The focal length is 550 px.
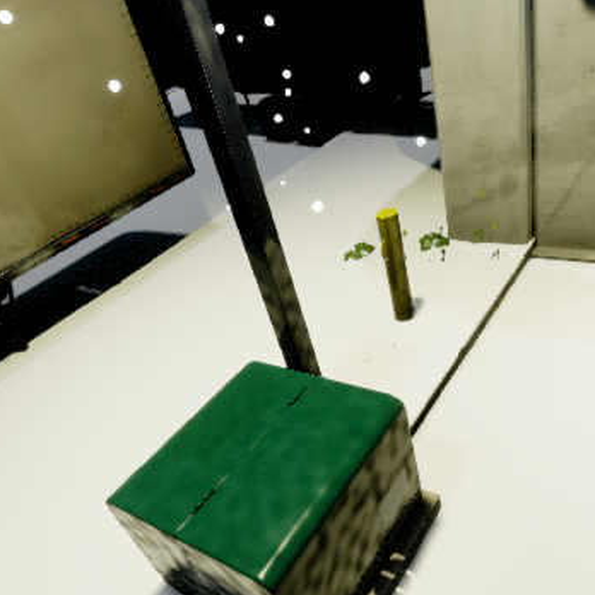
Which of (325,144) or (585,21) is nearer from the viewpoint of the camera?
(585,21)

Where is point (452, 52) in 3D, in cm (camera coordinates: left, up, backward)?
(-160, 243, -575)

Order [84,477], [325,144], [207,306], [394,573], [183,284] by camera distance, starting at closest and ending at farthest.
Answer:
[394,573]
[84,477]
[207,306]
[183,284]
[325,144]

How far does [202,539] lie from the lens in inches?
108

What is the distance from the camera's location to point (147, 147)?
815cm

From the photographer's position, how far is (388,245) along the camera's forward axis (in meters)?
5.22

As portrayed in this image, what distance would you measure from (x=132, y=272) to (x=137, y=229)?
195 cm

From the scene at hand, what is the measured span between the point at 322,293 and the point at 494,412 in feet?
9.04

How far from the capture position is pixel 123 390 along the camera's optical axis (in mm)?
5911

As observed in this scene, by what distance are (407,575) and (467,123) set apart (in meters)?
4.66

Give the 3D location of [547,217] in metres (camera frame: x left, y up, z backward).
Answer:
(-2.90, 0.89, -6.19)

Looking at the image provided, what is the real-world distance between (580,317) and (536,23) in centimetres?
281

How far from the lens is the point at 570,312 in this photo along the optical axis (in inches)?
208

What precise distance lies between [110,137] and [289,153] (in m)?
5.82

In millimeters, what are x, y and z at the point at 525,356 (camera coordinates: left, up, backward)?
(-2147, -563, -4899)

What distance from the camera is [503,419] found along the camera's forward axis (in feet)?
14.1

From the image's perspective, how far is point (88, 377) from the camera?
6357mm

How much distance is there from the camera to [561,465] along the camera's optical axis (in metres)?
3.77

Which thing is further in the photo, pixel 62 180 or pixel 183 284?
pixel 183 284

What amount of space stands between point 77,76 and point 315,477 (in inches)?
249

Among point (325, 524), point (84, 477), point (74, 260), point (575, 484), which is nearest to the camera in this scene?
point (325, 524)

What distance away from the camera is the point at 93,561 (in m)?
4.04

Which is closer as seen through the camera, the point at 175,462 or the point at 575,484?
the point at 175,462
